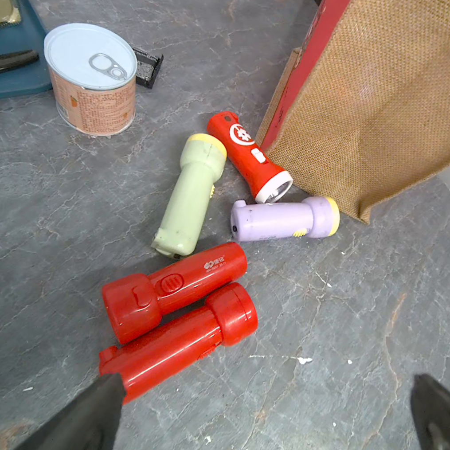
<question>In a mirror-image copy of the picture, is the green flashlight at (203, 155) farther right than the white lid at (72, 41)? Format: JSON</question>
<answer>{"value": "no"}</answer>
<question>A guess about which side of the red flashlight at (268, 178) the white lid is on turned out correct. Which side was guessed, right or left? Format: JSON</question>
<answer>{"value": "left"}</answer>
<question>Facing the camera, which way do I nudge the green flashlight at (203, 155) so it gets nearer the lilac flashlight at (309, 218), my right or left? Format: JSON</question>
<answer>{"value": "left"}</answer>
